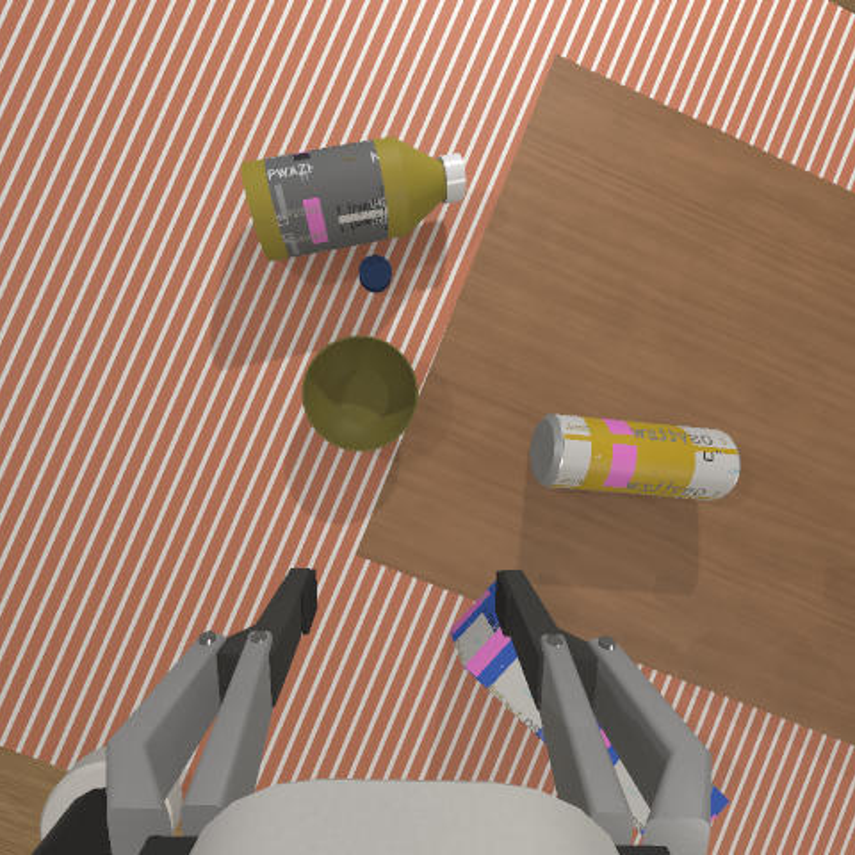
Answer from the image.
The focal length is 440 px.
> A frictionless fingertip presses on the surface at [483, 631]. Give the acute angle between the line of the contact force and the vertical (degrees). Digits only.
89
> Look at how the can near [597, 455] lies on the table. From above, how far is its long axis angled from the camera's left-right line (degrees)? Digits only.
5
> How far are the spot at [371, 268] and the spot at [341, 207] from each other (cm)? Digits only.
5
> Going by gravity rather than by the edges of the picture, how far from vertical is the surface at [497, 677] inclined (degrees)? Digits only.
90
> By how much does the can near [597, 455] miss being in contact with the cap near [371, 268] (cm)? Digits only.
15
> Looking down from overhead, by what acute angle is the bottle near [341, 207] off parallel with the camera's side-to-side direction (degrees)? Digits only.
12
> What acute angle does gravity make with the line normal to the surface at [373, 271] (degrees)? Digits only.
0
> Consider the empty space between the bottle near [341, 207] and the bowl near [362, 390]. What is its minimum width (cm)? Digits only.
6
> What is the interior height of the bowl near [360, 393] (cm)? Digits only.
3
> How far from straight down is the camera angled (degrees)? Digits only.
7
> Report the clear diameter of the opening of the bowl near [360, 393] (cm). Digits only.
8
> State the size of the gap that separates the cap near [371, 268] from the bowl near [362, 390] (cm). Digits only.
4
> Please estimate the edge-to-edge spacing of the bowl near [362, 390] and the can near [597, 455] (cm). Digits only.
9
